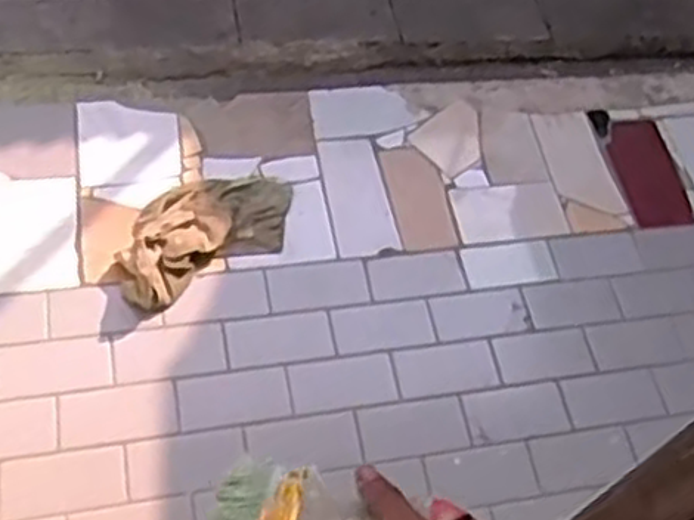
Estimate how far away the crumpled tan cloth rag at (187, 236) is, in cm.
189.2
